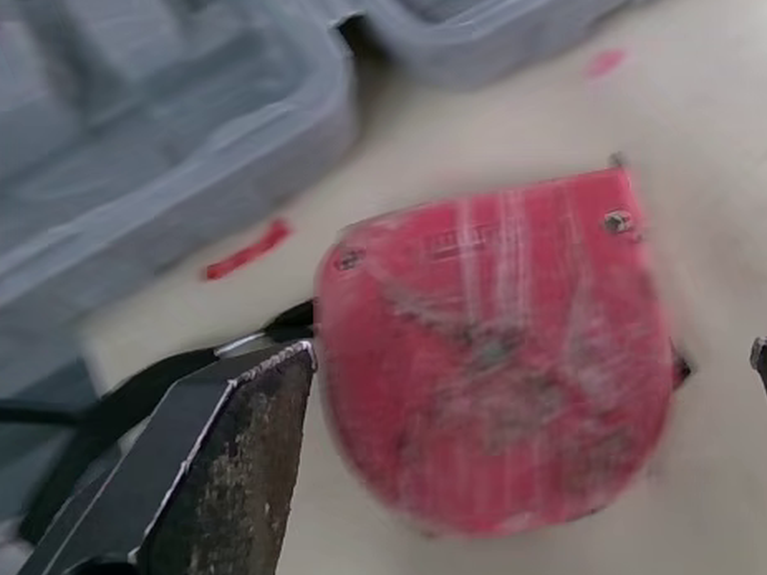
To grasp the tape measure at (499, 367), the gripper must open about 5.3 centimetres.
